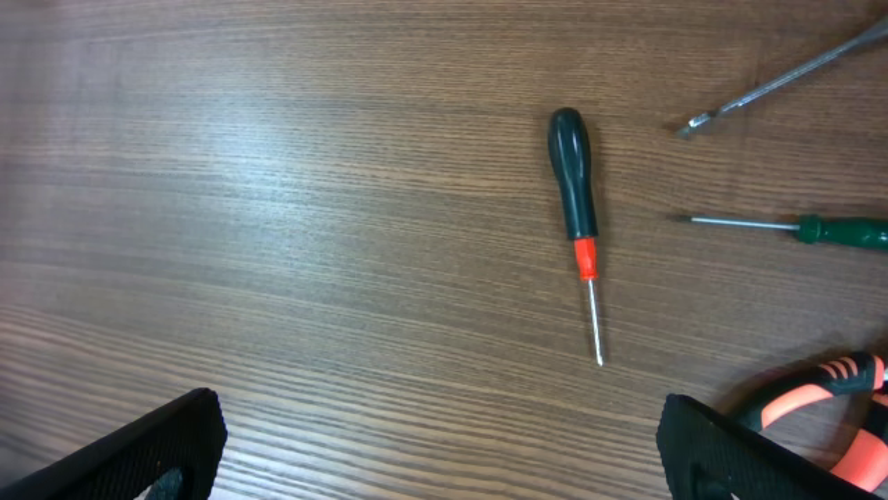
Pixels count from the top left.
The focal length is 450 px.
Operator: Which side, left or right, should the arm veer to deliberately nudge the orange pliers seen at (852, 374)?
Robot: Right.
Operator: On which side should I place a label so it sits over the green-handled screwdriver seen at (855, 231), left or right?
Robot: Right.
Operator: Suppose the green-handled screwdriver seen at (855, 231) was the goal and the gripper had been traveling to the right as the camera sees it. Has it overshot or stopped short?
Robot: Stopped short.
